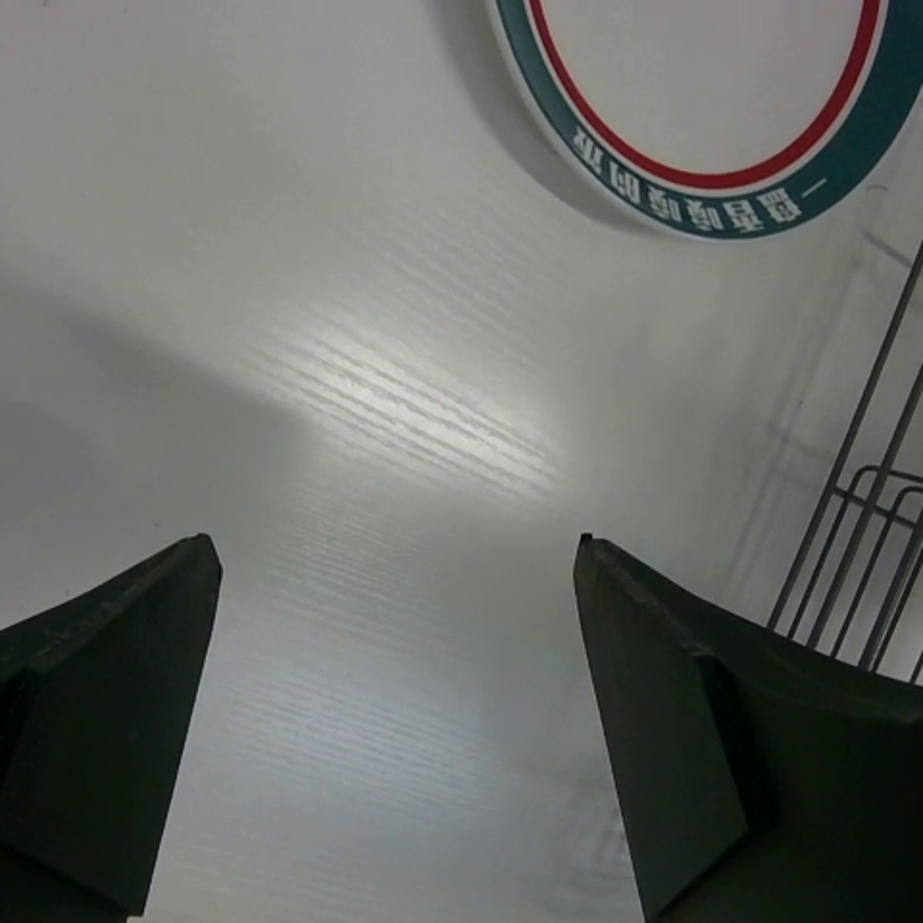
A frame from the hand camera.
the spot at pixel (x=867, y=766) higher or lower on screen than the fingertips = Lower.
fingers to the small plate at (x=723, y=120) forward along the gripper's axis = 19.7 cm.
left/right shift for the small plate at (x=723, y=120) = 12.0 cm to the right.
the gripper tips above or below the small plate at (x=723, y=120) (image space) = Below.
